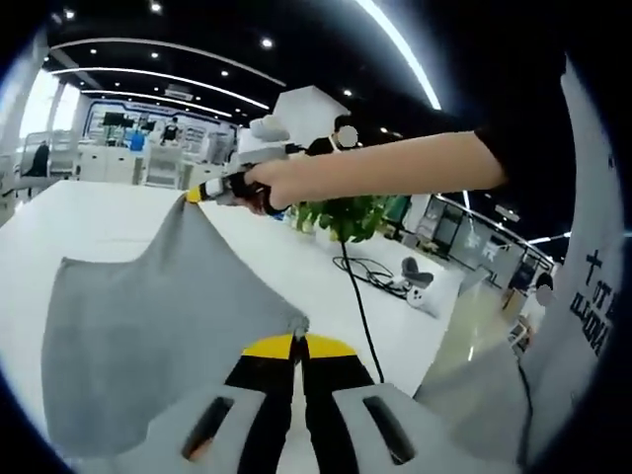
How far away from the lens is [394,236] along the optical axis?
192.2 cm

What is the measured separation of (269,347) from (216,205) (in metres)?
0.91

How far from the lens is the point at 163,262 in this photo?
281 millimetres

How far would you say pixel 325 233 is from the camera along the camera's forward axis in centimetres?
87.9

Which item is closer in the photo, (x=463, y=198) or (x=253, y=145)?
(x=253, y=145)

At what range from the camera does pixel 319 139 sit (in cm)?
168.3

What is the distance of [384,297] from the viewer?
0.60m

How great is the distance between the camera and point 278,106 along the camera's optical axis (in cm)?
354.0

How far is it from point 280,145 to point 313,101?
3.58 meters

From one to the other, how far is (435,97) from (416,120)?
1.07m

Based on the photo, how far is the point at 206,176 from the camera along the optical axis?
96.36 inches

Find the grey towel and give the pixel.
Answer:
(148,336)

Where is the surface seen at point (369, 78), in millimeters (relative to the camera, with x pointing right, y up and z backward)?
(960, 2527, -2446)

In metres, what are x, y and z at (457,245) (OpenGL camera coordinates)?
(4.229, -0.153, -4.829)

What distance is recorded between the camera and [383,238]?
163.3 cm

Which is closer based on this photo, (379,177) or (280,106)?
(379,177)

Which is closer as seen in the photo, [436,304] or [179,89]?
[436,304]

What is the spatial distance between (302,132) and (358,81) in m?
1.34
